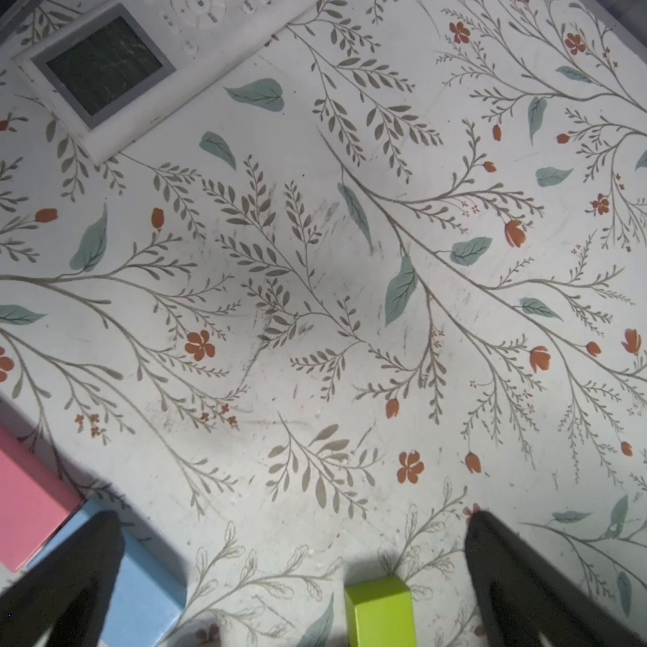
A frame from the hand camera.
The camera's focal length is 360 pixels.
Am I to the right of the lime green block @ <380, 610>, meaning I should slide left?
No.

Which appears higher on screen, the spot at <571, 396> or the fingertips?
The spot at <571, 396>.

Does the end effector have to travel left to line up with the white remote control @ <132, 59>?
Yes.

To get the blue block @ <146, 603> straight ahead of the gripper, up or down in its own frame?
Down.

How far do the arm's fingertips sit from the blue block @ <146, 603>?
102 mm.

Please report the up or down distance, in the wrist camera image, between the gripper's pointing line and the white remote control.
Up: 115 mm.

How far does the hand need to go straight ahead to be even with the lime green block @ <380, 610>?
33 mm.

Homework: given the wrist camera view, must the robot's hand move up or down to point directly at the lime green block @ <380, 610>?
Down.

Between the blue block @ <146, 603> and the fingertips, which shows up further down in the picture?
The blue block @ <146, 603>.

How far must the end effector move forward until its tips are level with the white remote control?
144 mm.

